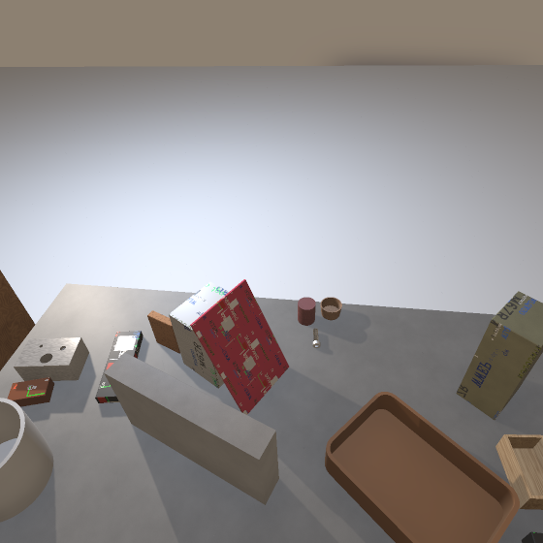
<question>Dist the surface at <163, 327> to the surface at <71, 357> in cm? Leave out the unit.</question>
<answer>14.1</answer>
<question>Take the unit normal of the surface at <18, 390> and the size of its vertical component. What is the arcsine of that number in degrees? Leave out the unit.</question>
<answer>90</answer>
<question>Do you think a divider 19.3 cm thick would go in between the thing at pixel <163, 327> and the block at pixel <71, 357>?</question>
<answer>No</answer>
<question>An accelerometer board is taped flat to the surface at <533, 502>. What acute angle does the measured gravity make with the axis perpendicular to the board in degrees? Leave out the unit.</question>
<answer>89</answer>
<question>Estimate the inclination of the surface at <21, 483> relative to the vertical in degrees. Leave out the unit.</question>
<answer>2</answer>
